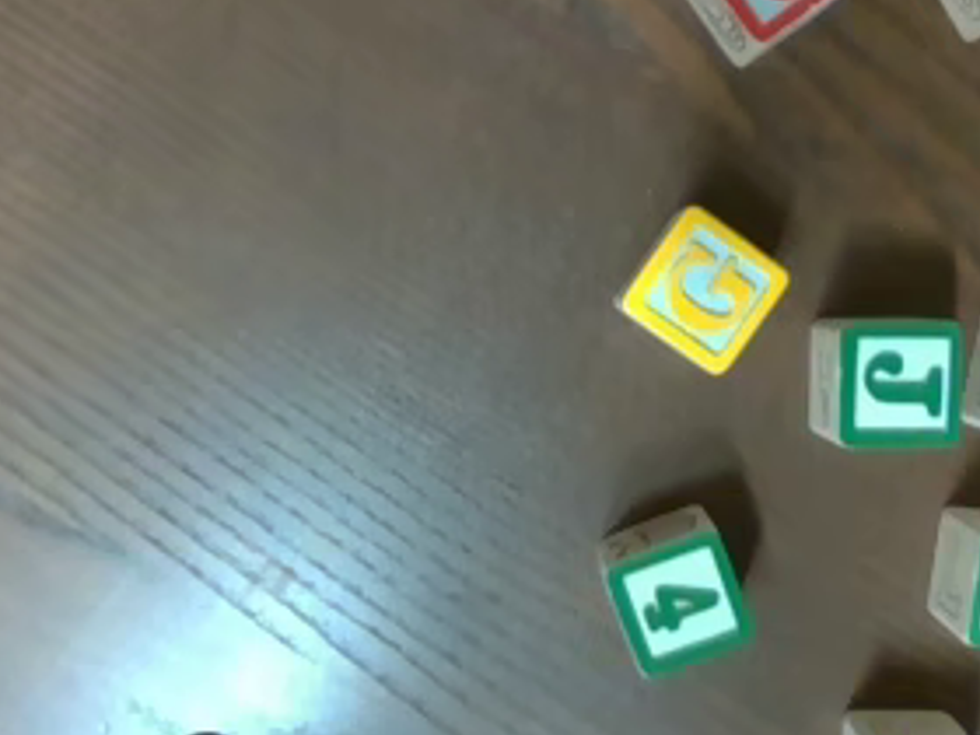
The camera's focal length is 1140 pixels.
Prompt: Edge to edge, how wide is the yellow block seen at <701, 295>? Use a full sentence.
Response: A gripper closing on the yellow block seen at <701, 295> needs an opening of about 1.2 in.

